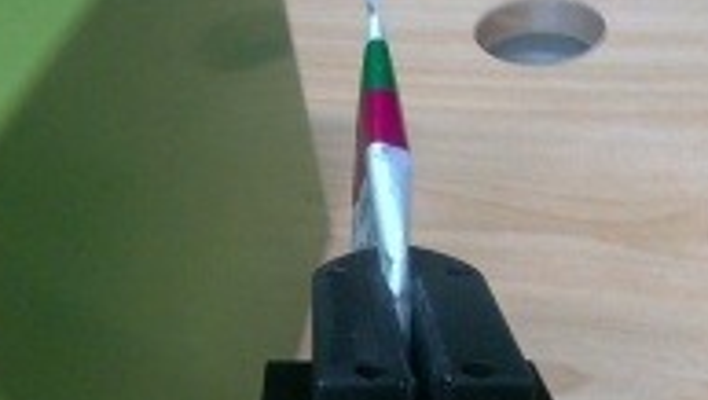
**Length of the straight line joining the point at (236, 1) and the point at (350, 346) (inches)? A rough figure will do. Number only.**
4

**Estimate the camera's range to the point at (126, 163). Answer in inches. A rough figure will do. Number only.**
5

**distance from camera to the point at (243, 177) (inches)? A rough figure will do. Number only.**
7

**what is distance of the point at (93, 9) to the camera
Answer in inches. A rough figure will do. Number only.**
5

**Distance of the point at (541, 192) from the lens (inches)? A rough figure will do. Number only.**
10

